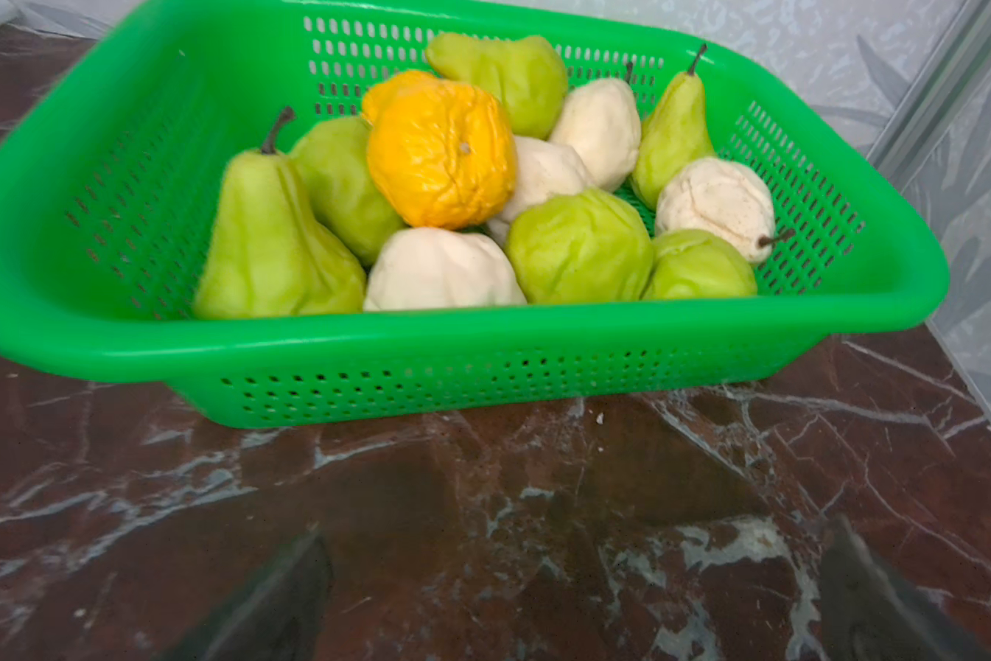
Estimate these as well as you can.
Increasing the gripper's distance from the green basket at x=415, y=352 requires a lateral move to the right.
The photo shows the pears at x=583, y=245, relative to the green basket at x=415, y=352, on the right.
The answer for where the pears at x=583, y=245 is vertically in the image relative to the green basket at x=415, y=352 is up.
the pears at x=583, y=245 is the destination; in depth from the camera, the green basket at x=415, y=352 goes farther
